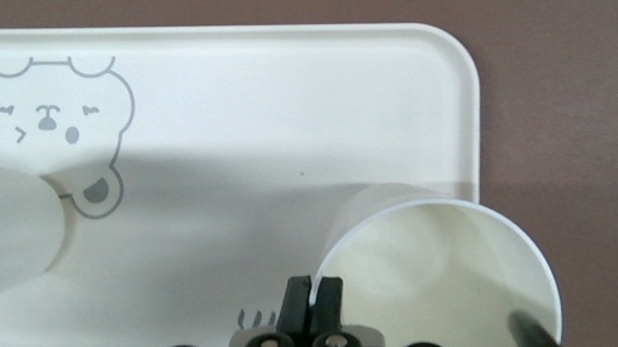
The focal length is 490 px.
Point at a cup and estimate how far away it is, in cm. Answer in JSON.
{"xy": [435, 267], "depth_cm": 23.0}
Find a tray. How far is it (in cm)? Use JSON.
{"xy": [204, 153], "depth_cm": 26.5}
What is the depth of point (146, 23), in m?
0.274
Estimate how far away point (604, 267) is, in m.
0.241
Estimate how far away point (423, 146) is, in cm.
24.9
